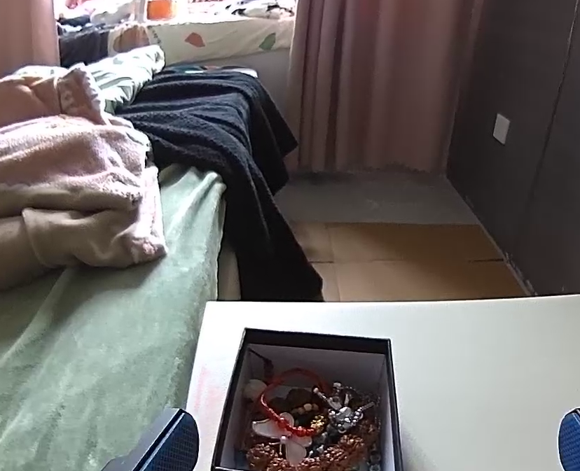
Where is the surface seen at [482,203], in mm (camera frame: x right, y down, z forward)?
(670, -125, 1412)

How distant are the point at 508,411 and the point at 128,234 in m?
0.410

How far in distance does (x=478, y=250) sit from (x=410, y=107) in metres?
0.639

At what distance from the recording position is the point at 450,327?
368mm

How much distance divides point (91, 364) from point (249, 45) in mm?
1485

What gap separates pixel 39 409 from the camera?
0.933 ft

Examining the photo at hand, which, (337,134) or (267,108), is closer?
(267,108)

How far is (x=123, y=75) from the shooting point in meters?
1.070

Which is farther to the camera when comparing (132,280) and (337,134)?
(337,134)

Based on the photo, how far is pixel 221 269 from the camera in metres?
0.739

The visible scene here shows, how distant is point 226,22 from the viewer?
152.2cm

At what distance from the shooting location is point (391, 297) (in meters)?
1.089

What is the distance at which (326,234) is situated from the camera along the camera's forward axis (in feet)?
4.495

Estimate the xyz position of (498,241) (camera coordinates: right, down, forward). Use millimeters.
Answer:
(673, 8, 1288)

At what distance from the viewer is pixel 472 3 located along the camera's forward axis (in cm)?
134.7

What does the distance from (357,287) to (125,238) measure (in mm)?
777

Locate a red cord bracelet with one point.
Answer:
(282, 394)

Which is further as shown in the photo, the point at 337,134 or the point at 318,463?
the point at 337,134
